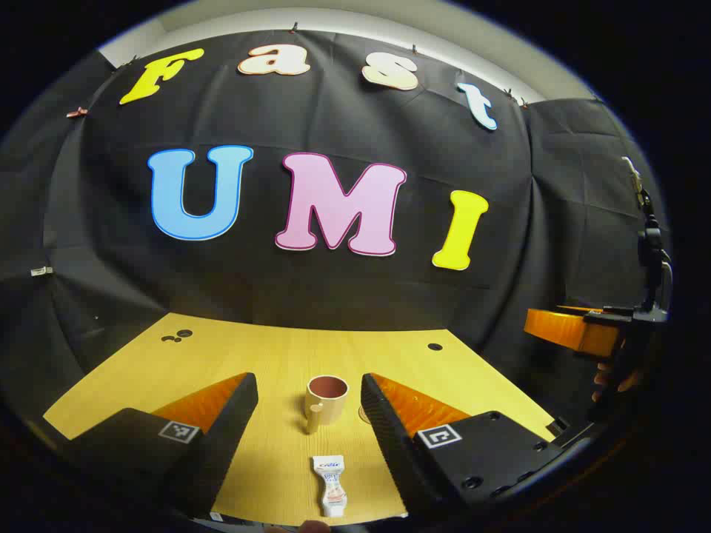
What's nearer the camera in this picture, pixel [474, 403] or the wooden counter near [288, 355]?
pixel [474, 403]
which is nearer, the mug-style cup or pixel [203, 294]
mug-style cup
From this vantage point, how far off is pixel [489, 293]? I need it in cm. Just the number.
85
